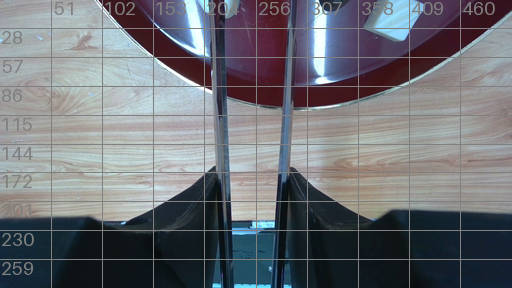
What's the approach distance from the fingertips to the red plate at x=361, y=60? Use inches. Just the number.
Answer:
3.5
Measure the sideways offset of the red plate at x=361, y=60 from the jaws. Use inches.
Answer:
3.2 right
